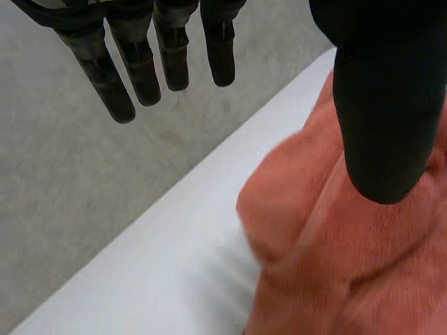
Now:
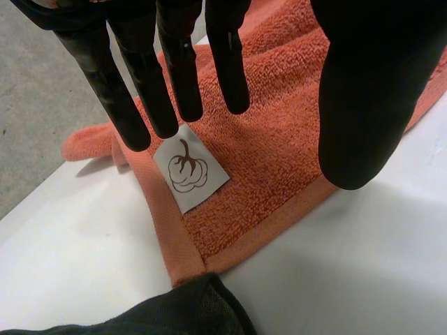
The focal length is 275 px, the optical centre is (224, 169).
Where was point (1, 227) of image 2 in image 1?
[79, 282]
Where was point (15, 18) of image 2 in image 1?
[105, 120]
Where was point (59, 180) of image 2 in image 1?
[122, 250]
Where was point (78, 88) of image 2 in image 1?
[144, 167]
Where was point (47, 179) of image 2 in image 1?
[113, 242]
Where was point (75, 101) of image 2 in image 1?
[141, 178]
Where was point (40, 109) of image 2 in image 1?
[115, 186]
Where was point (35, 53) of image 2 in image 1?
[116, 144]
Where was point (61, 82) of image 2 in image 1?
[132, 164]
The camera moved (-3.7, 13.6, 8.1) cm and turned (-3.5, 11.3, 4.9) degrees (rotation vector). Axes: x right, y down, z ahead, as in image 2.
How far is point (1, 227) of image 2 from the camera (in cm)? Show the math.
Same point in image 1: (79, 282)
Lens distortion: small
Without the rotation = (79, 282) rotated by (3.5, -11.3, -4.9) degrees = (17, 292)
Shift in y = 292 - 227 = 65 px
Pixels from centre = 292 - 169 = 123 px
Depth = (focal length * move down - pixels from centre * move ahead) / shift = (275 * 13.6 - 123 * 8.1) / 65 = (3740 - 996.3) / 65 = 2743.7 / 65 = 42.2 cm
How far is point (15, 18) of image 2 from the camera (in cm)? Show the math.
Same point in image 1: (105, 120)
Lens distortion: small
Without the rotation = (105, 120) rotated by (3.5, -11.3, -4.9) degrees = (26, 110)
Shift in y = 110 - 18 = 92 px
Pixels from centre = 110 - 169 = -59 px
Depth = (focal length * move down - pixels from centre * move ahead) / shift = (275 * 13.6 - (-59) * 8.1) / 92 = (3740 - (-477.9)) / 92 = 4217.9 / 92 = 45.8 cm
